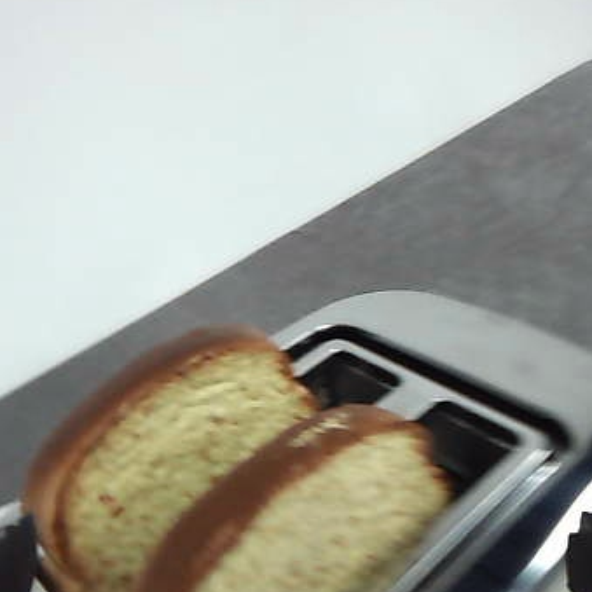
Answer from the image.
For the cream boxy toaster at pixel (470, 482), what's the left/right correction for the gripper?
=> 5.3 cm to the right
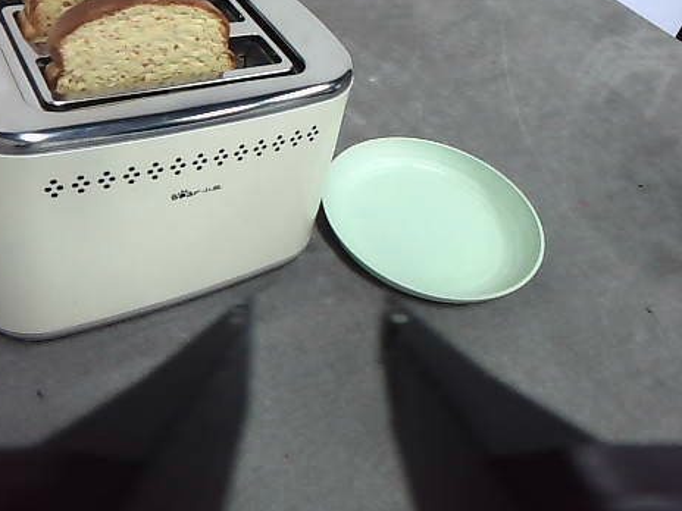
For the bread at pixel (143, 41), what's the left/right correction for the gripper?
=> 9.6 cm to the left
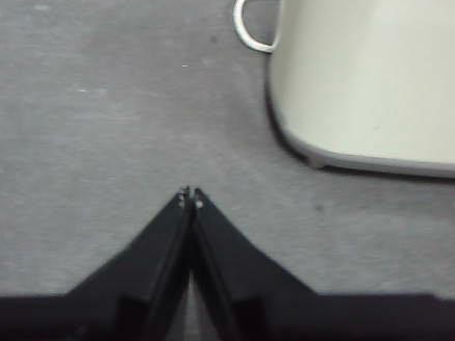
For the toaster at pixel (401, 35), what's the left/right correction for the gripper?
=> 11.7 cm to the right
